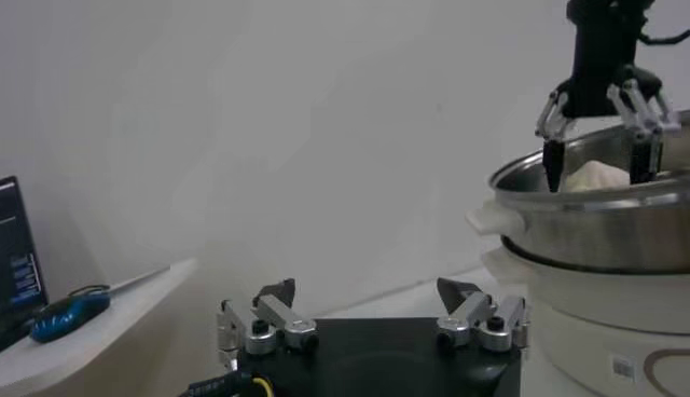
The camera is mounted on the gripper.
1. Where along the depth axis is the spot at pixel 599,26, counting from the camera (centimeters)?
31.7
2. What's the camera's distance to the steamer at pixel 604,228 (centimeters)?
28.0
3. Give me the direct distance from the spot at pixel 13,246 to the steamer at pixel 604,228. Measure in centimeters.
87.9
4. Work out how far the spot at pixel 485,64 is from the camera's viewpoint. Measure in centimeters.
65.1
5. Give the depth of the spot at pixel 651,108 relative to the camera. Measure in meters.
0.296
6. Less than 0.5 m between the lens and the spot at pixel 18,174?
no
